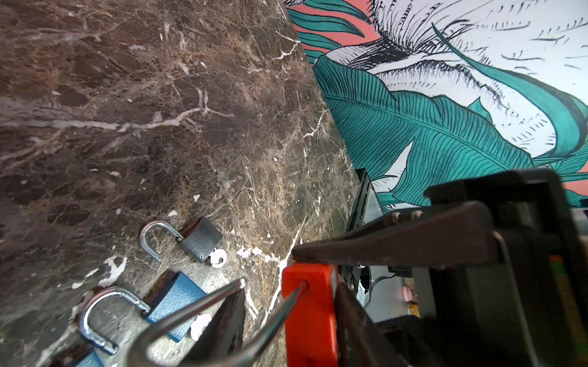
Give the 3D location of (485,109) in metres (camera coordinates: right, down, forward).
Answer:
(0.484, -0.153, 0.502)

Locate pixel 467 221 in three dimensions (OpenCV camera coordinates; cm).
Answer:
(6.7, 1.5, 7.7)

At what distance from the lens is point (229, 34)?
0.321 metres

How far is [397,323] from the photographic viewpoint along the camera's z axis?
0.112m

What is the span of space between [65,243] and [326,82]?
0.644 m

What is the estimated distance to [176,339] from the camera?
166 mm

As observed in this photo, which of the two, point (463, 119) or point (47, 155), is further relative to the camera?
point (463, 119)

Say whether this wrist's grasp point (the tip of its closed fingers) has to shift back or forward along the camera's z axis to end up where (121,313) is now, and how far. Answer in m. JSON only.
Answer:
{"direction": "forward", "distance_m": 0.057}

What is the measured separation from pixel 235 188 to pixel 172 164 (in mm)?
77

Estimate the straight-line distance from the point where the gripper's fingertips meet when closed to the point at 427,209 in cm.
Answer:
7.7

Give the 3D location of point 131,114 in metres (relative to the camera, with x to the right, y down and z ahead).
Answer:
(-0.142, -0.053, 0.187)

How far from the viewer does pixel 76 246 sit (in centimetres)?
14.1

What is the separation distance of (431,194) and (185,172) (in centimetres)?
21.2

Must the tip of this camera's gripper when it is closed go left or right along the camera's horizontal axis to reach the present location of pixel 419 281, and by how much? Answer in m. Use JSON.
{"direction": "right", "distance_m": 0.077}

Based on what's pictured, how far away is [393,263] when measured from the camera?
8.4 cm

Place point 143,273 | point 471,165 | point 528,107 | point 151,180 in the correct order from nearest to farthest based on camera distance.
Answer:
1. point 143,273
2. point 151,180
3. point 528,107
4. point 471,165

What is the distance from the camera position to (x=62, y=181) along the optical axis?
14.3cm

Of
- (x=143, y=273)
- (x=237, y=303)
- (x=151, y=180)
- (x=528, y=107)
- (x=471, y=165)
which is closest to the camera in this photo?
(x=237, y=303)

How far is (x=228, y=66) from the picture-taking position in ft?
0.994

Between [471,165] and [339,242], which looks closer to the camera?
[339,242]

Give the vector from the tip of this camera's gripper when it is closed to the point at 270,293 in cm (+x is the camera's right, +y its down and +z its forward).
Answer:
(-2.2, 8.8, 16.9)

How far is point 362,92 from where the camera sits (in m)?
0.603

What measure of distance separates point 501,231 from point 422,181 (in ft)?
2.181

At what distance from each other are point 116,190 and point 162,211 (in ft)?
0.123

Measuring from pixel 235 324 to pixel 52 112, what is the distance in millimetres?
190

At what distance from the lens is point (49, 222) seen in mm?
134

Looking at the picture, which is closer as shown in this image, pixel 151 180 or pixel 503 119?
pixel 151 180
